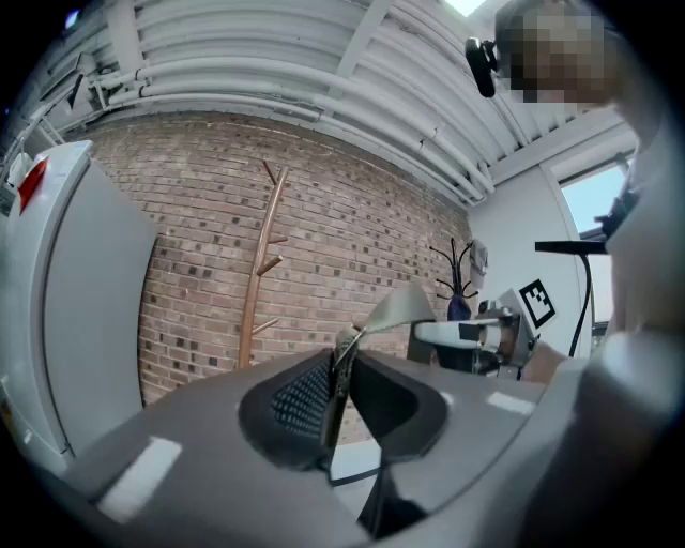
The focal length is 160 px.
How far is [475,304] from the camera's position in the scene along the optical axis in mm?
1342

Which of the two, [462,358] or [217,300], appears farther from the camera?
[217,300]

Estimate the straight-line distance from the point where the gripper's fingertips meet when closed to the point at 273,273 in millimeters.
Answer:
737

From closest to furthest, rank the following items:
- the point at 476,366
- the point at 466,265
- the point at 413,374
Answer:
the point at 413,374 → the point at 476,366 → the point at 466,265

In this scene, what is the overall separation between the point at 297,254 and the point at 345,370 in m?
0.774

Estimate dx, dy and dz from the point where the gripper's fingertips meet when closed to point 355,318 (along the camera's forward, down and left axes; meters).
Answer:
(0.779, 0.202, -0.076)

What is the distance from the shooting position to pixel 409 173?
1364 mm

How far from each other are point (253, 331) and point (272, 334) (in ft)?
1.106

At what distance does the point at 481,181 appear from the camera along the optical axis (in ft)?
3.872

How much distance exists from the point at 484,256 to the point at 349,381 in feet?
3.578

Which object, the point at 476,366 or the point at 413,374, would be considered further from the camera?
the point at 476,366

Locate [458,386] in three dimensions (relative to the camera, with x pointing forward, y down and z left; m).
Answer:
(0.049, 0.046, -0.048)

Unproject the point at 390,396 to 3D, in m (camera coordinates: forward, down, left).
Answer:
(0.068, 0.062, -0.025)

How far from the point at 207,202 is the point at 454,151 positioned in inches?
70.43

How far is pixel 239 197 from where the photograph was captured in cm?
74.7

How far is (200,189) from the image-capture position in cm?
66.5

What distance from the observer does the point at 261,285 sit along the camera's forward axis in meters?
0.732

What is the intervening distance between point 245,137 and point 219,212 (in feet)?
2.003

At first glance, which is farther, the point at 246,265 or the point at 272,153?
the point at 272,153

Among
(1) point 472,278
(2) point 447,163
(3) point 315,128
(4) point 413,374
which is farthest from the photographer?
(2) point 447,163

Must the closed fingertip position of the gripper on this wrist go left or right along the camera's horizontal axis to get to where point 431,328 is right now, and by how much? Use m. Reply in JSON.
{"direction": "right", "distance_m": 0.097}

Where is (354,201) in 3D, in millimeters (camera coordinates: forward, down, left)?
(1027, -480, -93)

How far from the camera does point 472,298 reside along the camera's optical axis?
1.325 metres

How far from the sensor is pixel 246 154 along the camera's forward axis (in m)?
0.793

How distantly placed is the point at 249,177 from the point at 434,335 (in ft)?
3.571

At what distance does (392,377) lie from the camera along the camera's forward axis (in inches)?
2.73

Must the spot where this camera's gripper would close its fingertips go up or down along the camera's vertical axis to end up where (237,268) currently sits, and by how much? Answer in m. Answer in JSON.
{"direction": "up", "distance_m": 0.078}
